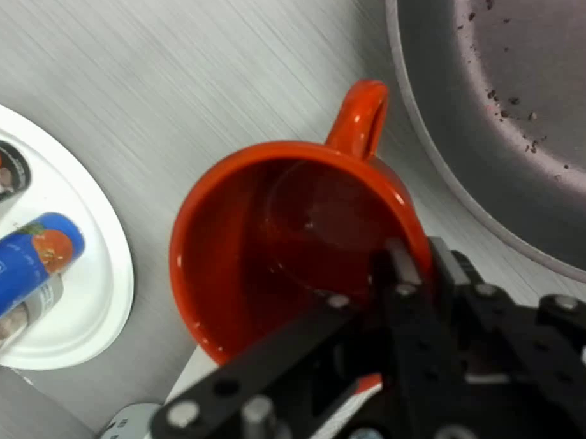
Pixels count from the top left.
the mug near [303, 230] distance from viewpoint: 20.4cm
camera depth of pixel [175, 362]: 37.6cm
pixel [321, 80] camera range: 26.3cm
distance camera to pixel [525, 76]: 23.9cm
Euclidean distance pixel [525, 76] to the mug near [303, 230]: 14.7cm
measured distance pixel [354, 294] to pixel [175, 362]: 22.3cm
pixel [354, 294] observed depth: 20.5cm
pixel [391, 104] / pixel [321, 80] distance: 4.2cm
